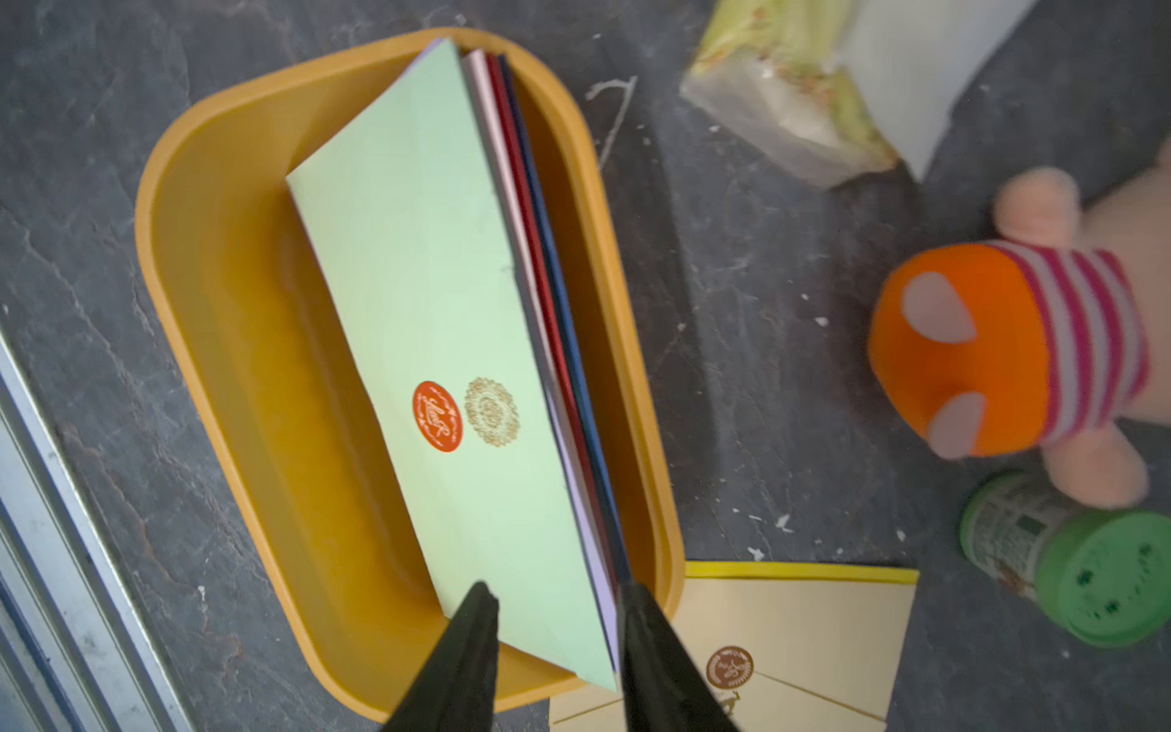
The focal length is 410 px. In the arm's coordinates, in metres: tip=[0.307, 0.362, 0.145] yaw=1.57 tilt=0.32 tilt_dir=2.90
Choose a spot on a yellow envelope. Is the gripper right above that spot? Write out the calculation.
Yellow envelope: pixel (798, 573)
Where the gripper would land: (557, 490)
Offset right in the image ≈ 0.152 m
Offset up in the image ≈ -0.088 m
Image right, in the arm's axes = (cos(yaw), sin(yaw)) = (cos(1.57), sin(1.57)) = (0.001, 1.000)
Image up, in the arm's axes = (-sin(yaw), cos(yaw)) = (-1.000, 0.001)
Move = offset right × image right + offset up × image up = 0.152 × (0.001, 1.000) + (-0.088) × (-1.000, 0.001) = (0.088, 0.152) m
Target = tip + move = (0.307, 0.362) + (0.088, 0.152) = (0.395, 0.514) m
Distance to move = √(0.088² + 0.152²) = 0.176 m
Lined up (within 0.02 m)? 0.176 ≥ 0.02, so no
